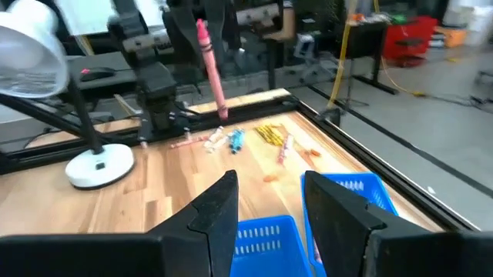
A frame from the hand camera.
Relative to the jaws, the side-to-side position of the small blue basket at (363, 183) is 15.8 centimeters to the right.
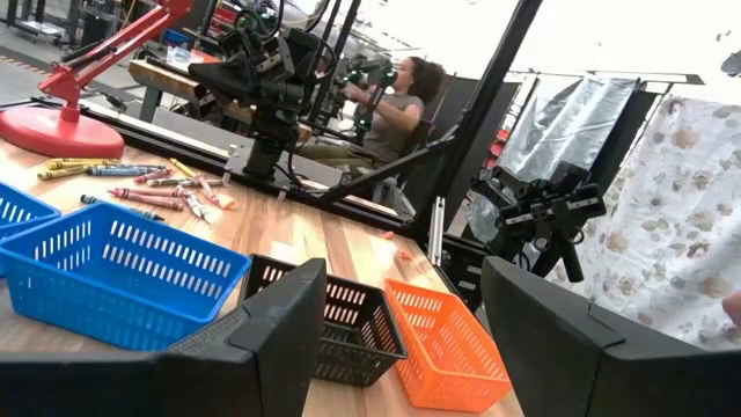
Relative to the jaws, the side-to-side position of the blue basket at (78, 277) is 21.7 centimeters to the left.
